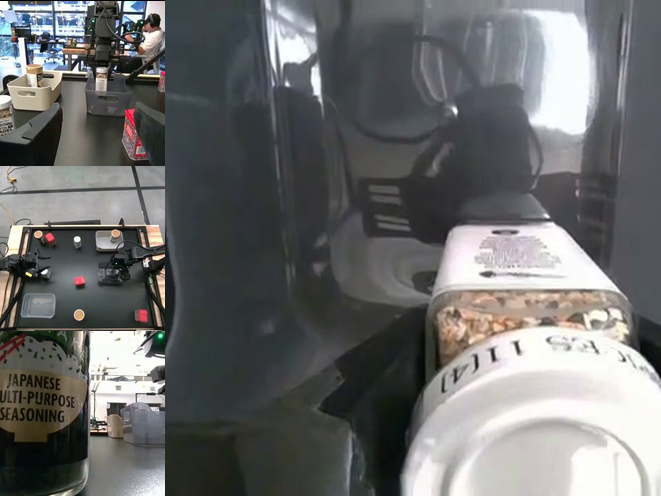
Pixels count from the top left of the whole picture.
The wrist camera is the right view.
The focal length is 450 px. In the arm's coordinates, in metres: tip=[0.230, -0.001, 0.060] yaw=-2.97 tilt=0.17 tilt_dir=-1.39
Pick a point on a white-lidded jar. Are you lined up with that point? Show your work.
White-lidded jar: at (533, 372)
Where the gripper would land: (523, 324)
Gap right in the image ≈ -0.003 m
Gap up in the image ≈ 0.010 m, ignoring height (the point only appears below the landing spot because of the viewpoint)
Image right, in the arm's axes = (cos(yaw), sin(yaw)) = (cos(-2.97), sin(-2.97)) = (-0.985, -0.171)
Image up, in the arm's axes = (-sin(yaw), cos(yaw)) = (0.171, -0.985)
Move = gap right × image right + gap up × image up = -0.003 × (-0.985, -0.171) + 0.010 × (0.171, -0.985) = (0.005, -0.009) m
Target = tip + move = (0.230, -0.001) + (0.005, -0.009) = (0.235, -0.010) m
Length of the move = √(0.005² + (-0.009)²) = 0.010 m
Lined up (within 0.02 m)? 0.010 < 0.02, so yes
